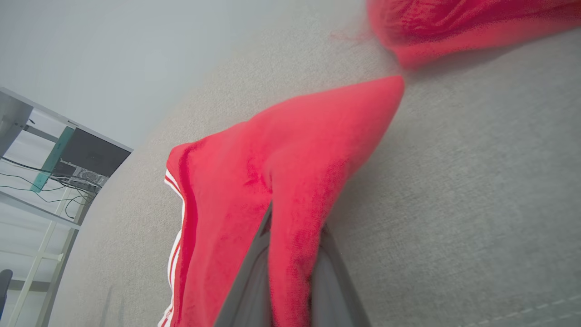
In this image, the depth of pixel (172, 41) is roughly 0.623 meters.
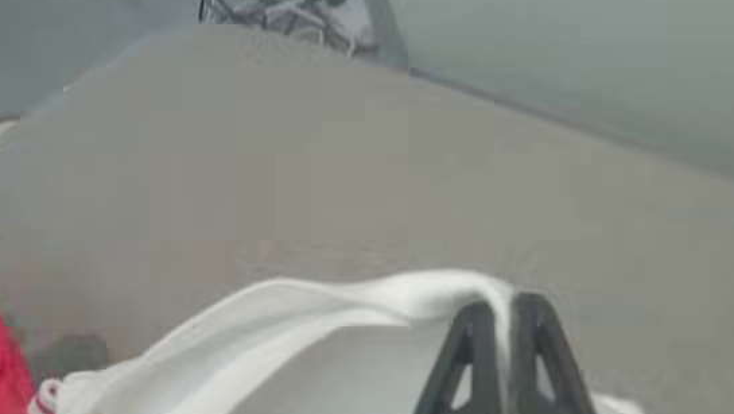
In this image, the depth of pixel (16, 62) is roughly 1.675 meters.
